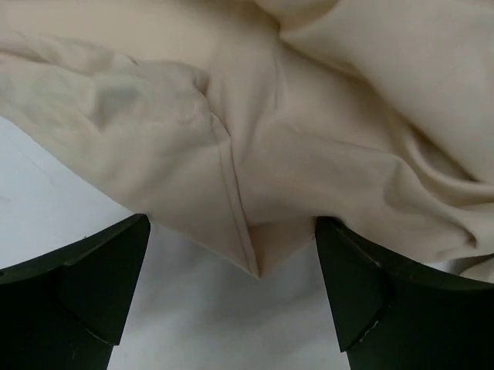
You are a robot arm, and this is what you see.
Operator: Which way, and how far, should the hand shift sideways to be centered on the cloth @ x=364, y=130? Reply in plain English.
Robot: The lateral offset of the cloth from the gripper fingertips is 0.061 meters to the right.
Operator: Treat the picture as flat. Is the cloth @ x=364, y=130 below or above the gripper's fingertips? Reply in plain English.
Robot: The cloth @ x=364, y=130 appears above the gripper's fingertips in the picture.
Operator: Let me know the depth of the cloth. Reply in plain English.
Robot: Seen from the camera, the cloth lies at a depth of 0.135 meters.
